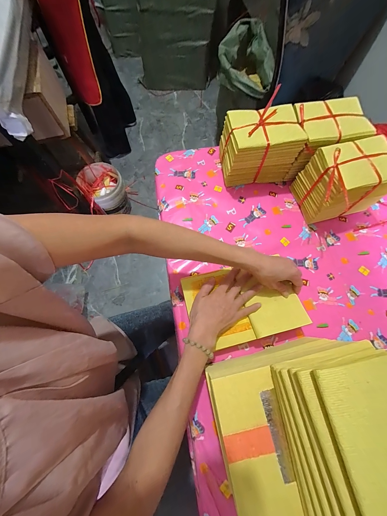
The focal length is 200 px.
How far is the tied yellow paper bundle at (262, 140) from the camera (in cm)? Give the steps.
Edge pixels: (219, 141), (306, 141)
True size ~ 22.4 cm
Size in the image = 306 - 219 = 87 px
Distance = focal length * true size / size in the image = 200 * 22.4 / 87 = 51.5 cm
